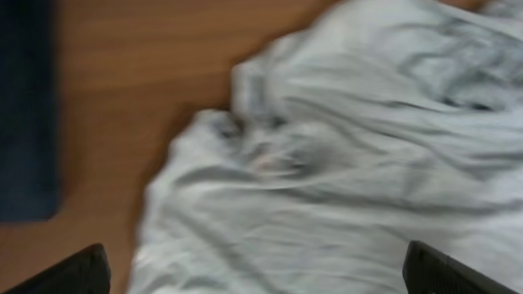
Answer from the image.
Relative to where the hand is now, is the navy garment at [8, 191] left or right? Left
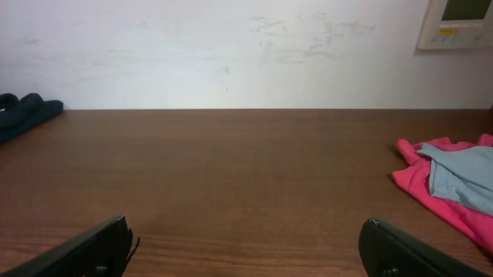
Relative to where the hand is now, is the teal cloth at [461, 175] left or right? Right
